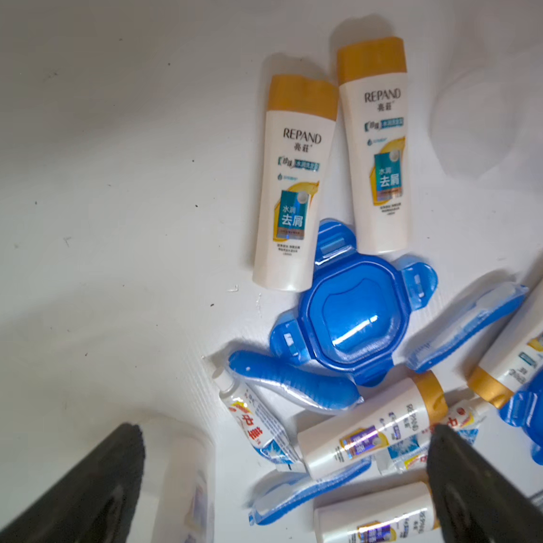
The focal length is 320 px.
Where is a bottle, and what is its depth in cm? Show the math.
Position in the image: (300, 117)
Endpoints: (262, 179), (320, 186)
Apparent size = √((320 − 262)² + (186 − 179)²) = 58 px
Real size ≈ 3.5 cm
Depth = focal length × real size ÷ apparent size = 320 × 3.5 ÷ 58 = 19.3 cm
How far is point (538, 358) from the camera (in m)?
0.251
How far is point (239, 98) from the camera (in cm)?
19.3
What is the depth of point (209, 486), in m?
0.223
